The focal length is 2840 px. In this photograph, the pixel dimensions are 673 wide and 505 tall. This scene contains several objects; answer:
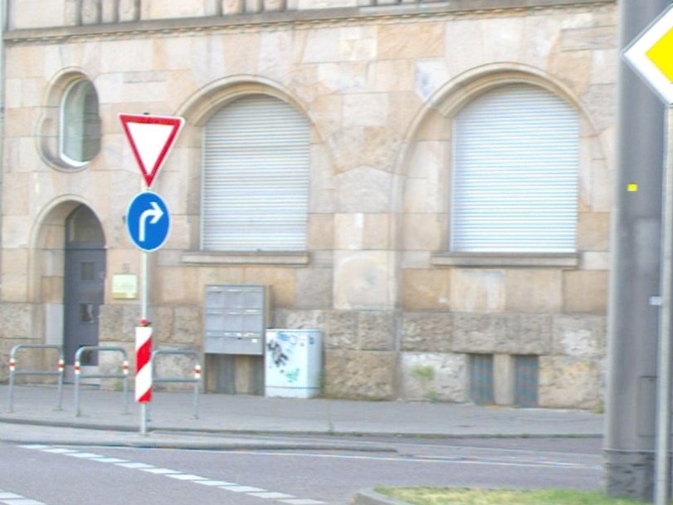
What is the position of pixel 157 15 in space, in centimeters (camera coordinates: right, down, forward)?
(-272, -357, 4334)

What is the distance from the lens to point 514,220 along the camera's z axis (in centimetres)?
3936

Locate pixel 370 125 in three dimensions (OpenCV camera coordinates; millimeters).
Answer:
(487, -1793, 40514)

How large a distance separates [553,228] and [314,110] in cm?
471

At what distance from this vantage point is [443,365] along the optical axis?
1561 inches

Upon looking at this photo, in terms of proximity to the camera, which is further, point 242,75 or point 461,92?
point 242,75

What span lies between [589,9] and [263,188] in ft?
21.9

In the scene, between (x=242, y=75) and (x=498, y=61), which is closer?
(x=498, y=61)

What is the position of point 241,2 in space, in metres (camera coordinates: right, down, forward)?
(-1.40, -3.67, 42.29)

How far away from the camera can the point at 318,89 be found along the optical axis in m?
41.2

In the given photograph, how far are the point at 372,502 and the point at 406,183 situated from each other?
64.6ft

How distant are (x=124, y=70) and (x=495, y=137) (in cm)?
696

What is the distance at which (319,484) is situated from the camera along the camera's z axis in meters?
22.5

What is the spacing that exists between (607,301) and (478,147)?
10.5ft

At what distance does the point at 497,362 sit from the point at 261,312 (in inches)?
162

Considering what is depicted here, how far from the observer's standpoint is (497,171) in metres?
39.6

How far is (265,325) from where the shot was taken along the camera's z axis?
4162cm

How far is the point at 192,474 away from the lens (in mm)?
23493

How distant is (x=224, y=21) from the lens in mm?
42320

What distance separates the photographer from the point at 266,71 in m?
41.9
